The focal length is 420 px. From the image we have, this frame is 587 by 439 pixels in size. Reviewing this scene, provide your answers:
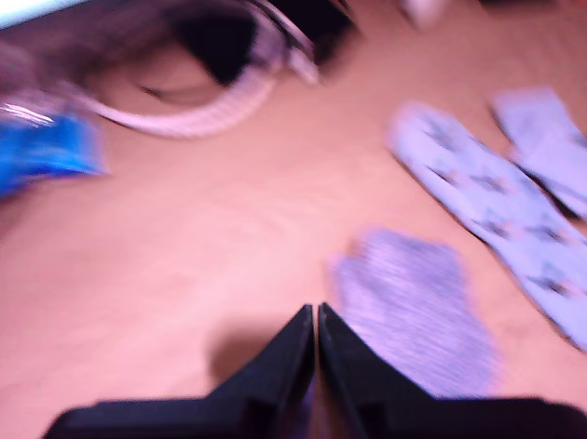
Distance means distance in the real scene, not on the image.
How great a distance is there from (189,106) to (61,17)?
15.6 centimetres

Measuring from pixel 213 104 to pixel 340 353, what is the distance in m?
0.37

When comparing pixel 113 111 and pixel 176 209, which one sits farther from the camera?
pixel 113 111

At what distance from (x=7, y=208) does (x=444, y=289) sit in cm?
37.8

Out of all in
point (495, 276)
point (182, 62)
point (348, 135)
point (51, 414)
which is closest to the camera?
point (51, 414)

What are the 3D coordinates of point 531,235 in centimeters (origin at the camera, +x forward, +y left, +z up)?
(34.4, -19.5, -1.3)

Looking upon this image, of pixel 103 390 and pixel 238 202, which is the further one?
pixel 238 202

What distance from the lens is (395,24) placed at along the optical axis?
490mm

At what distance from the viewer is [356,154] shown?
398mm

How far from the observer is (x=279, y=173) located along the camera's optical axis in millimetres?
391

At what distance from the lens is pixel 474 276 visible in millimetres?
331

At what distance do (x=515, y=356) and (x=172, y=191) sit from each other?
1.007ft

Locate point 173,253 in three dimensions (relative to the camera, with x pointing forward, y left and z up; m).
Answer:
(0.352, 0.099, -0.028)

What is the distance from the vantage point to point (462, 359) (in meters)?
0.27

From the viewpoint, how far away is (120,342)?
316 mm

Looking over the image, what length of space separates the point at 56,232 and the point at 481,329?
350 mm

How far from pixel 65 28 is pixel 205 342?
0.36m

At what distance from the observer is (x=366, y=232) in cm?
35.6

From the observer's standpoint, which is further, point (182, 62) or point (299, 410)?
point (182, 62)

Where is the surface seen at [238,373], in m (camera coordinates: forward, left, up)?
(0.090, 0.012, -0.033)

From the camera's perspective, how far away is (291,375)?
8.8 cm

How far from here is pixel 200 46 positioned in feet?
1.54

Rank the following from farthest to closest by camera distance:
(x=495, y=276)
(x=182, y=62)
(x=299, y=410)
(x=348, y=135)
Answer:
(x=182, y=62) → (x=348, y=135) → (x=495, y=276) → (x=299, y=410)
